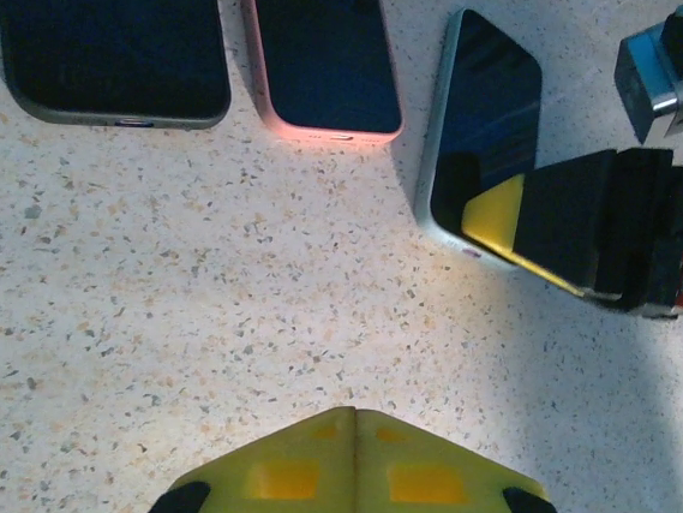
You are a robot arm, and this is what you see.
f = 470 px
The vector from the surface at (24, 106) to the surface at (12, 488) has a length of 11.8cm.
Weighing the surface at (624, 326) against the surface at (564, 429) for camera distance, the nearer is the surface at (564, 429).
The distance separating the surface at (448, 280) and the surface at (564, 429) is roughly 11.2cm.
Seen from the camera, of the surface at (12, 488) and the surface at (625, 137) the further one is the surface at (625, 137).
From where the picture was taken, the surface at (24, 106) is about 15.4cm away.
The direct distance between the surface at (625, 137) and the surface at (624, 326) works out to 15.6cm.
The surface at (265, 231) is at a depth of 19.2cm.
